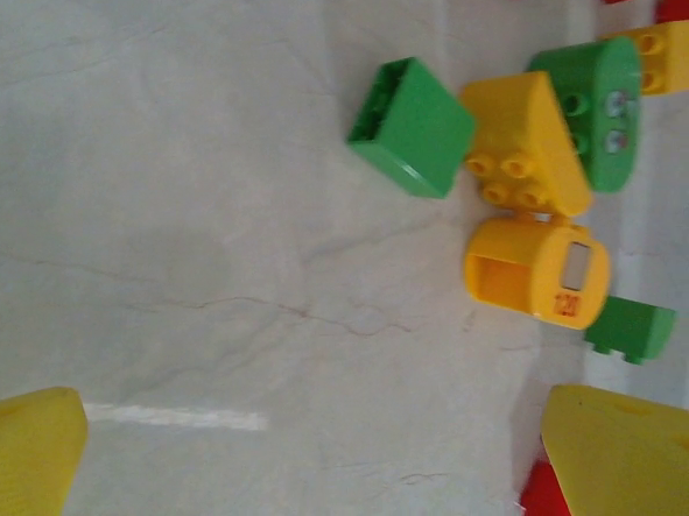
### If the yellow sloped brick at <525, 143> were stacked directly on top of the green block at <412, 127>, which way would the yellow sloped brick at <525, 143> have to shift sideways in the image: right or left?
Left.

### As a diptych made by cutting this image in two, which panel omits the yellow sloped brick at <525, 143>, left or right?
Left.

